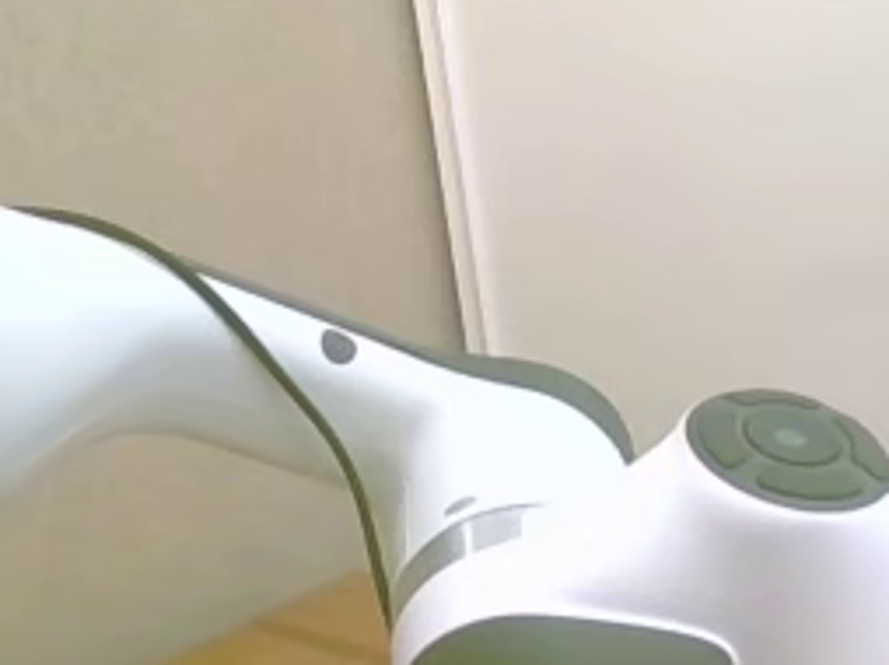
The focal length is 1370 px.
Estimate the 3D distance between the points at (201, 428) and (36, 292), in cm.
11.8
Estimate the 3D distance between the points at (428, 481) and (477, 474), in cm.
2.3
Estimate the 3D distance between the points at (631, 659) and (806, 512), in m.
0.070
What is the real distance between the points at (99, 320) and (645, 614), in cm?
18.6
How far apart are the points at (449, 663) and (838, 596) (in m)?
0.122
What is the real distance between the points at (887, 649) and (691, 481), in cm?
9.1
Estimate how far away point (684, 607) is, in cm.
42.5
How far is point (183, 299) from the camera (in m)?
0.448
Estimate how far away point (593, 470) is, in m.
0.487
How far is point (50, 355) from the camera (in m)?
0.377
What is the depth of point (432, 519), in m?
0.471
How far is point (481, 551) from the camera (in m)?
0.441
